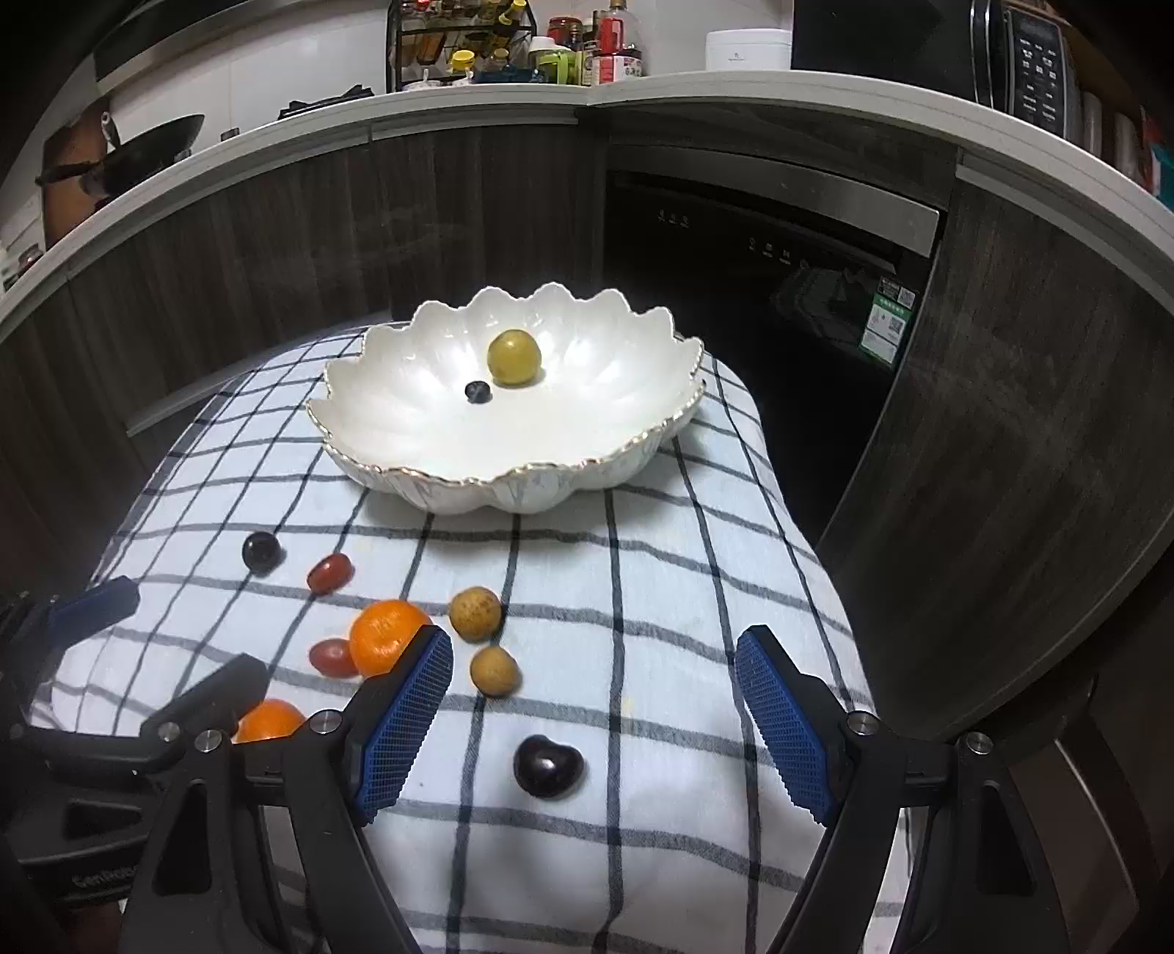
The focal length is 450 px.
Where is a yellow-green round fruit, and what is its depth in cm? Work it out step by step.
Location: (515, 359)
Edges: (487, 357), (541, 357)
Size in the image = 541 - 487 = 54 px
Real size: about 4.7 cm
Depth = focal length * real size / size in the image = 450 * 4.7 / 54 = 39.2 cm
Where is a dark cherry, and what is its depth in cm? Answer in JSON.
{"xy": [548, 766], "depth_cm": 15.7}
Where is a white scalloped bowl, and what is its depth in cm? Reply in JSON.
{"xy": [617, 385], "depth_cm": 37.8}
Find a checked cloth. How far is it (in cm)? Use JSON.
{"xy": [629, 591], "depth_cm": 24.3}
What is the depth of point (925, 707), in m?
0.430
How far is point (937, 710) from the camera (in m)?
0.411
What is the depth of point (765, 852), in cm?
13.0
